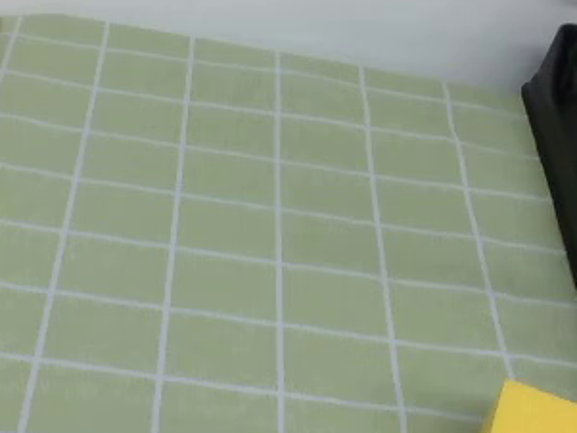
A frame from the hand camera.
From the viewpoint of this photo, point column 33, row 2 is 720 millimeters away.
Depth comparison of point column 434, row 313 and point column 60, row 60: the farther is point column 60, row 60.
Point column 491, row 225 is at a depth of 607 millimeters.
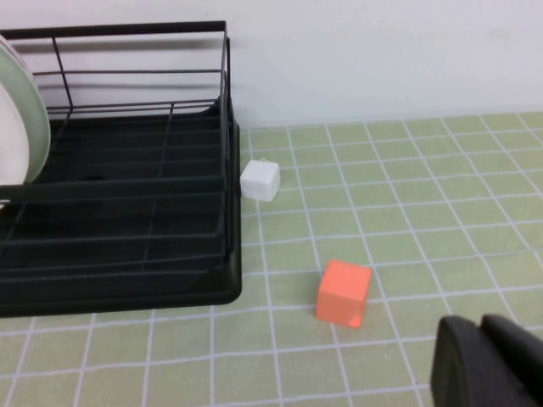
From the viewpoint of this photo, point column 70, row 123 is 635 millimeters away.
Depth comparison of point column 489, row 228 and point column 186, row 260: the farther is point column 489, row 228.
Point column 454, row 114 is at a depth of 691 millimeters.
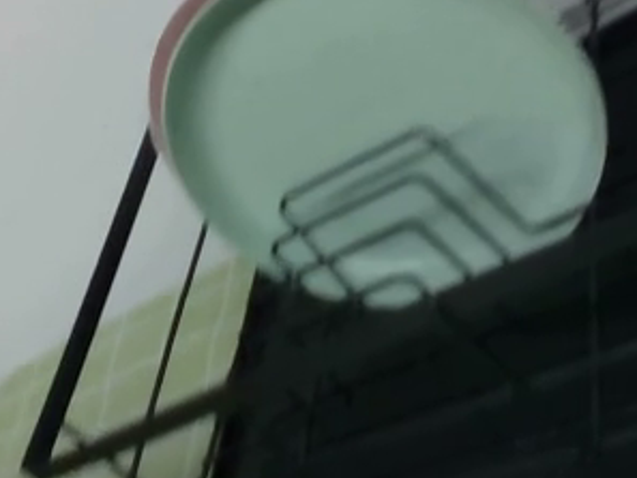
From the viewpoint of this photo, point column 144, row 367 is 808 millimeters away.
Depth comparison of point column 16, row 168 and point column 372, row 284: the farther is point column 16, row 168.
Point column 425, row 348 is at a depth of 601 millimeters.
